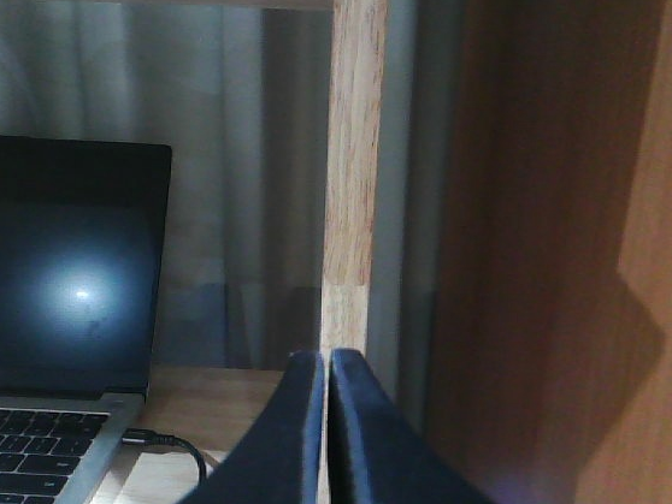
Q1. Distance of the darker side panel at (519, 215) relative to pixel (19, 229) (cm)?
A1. 41.8 cm

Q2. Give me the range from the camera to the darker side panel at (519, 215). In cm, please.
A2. 48.3 cm

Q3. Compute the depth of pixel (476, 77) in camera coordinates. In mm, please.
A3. 588 mm

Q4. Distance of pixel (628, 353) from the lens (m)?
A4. 0.341 m

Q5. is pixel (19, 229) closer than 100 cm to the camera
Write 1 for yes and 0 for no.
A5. 1

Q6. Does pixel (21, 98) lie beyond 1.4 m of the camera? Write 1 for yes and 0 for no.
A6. 0

